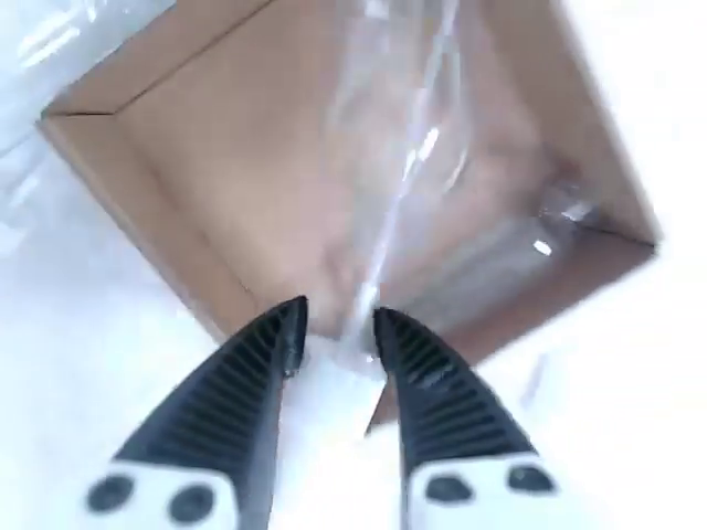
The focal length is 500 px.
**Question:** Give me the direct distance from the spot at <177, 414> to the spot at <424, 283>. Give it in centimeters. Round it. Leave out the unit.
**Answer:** 14

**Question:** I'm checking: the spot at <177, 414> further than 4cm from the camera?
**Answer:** yes

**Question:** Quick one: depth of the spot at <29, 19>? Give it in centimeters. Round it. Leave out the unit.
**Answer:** 18

